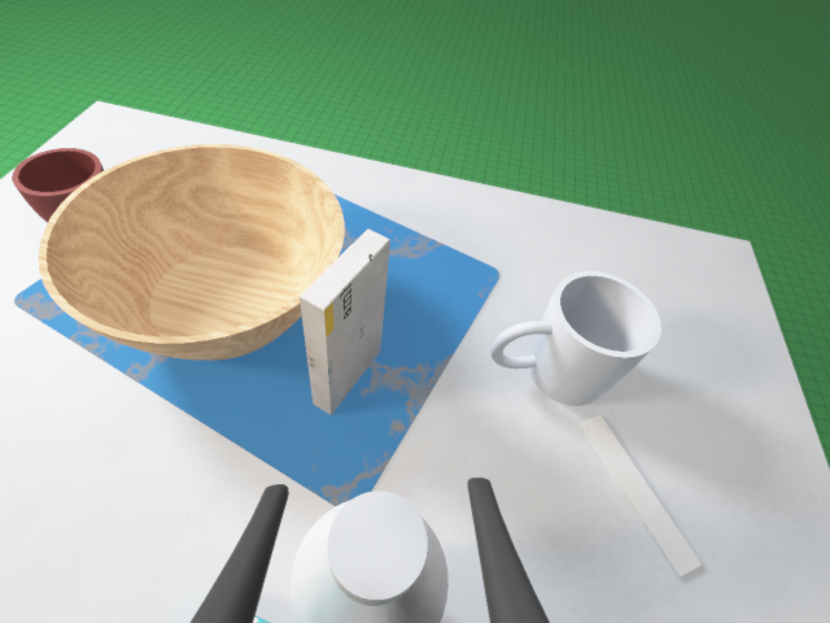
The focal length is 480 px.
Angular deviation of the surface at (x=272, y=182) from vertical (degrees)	22 deg
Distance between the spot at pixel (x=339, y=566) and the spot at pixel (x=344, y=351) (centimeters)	20.3 cm
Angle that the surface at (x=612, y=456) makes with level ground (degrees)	1 deg
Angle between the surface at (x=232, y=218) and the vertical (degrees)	30 deg
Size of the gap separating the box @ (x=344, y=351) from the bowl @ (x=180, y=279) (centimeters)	2.0 cm
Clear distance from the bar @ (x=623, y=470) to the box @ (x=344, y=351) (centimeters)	17.7 cm
